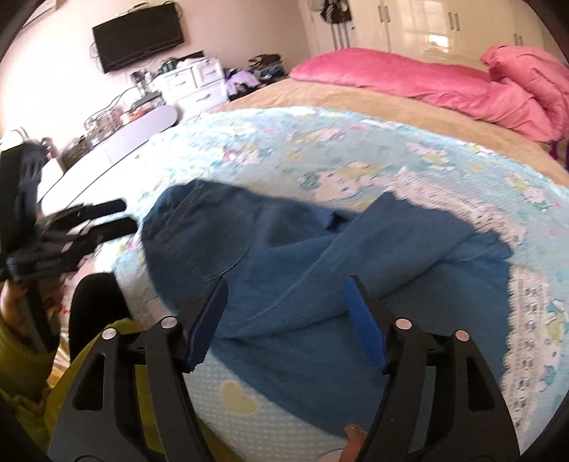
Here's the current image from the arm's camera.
Input: In this picture, how far from the camera is point (271,297)?
Output: 7 inches.
Input: I want to know how far point (408,237) is from the camera.
Output: 7 inches, roughly.
Input: Point (215,50) or point (280,213): which one is nearer the camera?
Output: That would be point (280,213).
Input: Please tell me the depth of point (399,192) as seen from the camera.
Output: Somewhere near 10 inches.
